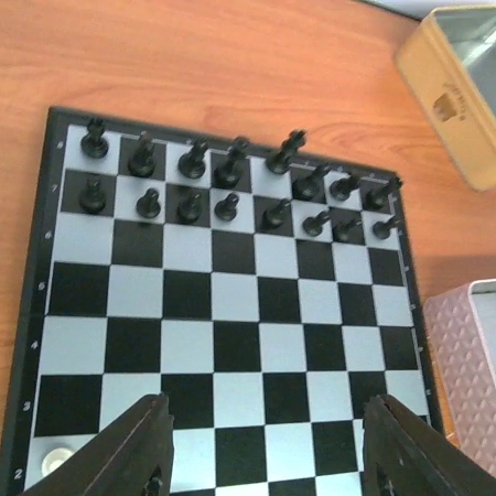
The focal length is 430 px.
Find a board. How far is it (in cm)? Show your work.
Location: (268, 331)
Edge pixels: (21, 305), (428, 362)
Size in the image = sqrt((428 - 21)**2 + (362 - 305)**2) = 411 px
Actual size ~ 27.7 cm
Distance from the camera = focal length * actual size / size in the image = 430 * 27.7 / 411 = 29.0 cm
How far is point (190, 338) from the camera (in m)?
0.263
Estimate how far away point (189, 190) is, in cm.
29.9
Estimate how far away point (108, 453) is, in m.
0.067
